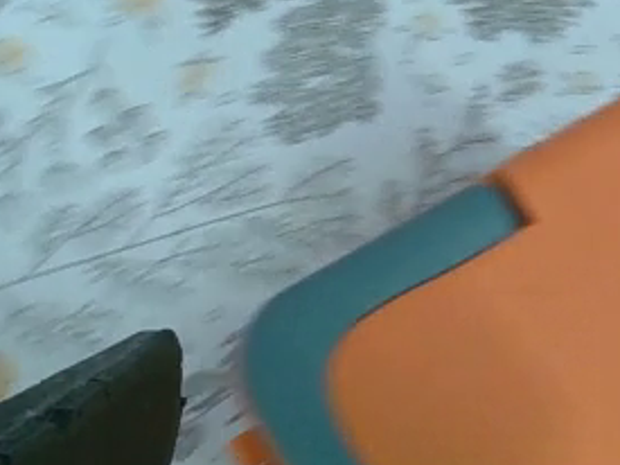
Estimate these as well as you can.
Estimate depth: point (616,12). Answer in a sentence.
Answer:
Point (616,12) appears at a camera distance of 406 mm.
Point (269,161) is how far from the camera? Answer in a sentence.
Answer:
The distance from the camera to point (269,161) is 405 mm.
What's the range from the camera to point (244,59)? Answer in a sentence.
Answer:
The depth of point (244,59) is 416 mm.
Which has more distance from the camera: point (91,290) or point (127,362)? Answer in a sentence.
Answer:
For point (127,362) versus point (91,290), the deeper object is point (91,290).
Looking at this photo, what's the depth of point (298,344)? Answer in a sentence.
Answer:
In camera coordinates, point (298,344) has a depth of 234 mm.
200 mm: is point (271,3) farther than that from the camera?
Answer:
yes
